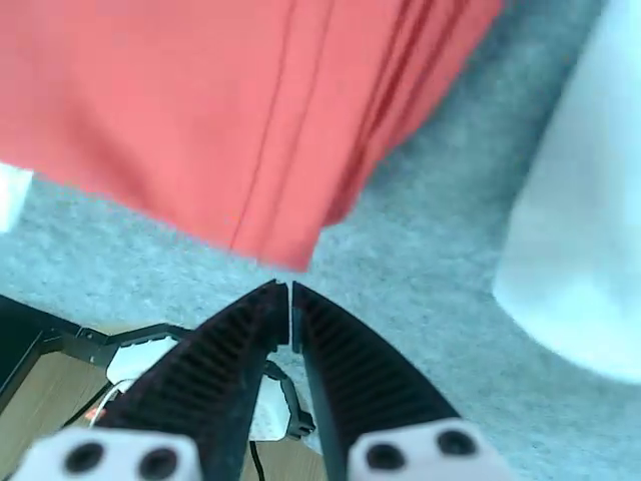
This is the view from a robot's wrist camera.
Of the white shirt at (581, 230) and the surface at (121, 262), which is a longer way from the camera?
The more distant is the surface at (121, 262).

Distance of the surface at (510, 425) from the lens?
226 mm or so.

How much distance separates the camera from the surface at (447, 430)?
About 80 mm from the camera.

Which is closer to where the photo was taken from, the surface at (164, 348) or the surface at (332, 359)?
Pretty sure it's the surface at (332, 359).

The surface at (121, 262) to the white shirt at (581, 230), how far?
Just about 170 mm.

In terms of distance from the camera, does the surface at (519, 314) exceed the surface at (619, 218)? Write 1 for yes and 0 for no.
1

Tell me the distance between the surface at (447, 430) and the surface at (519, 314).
approx 48 mm

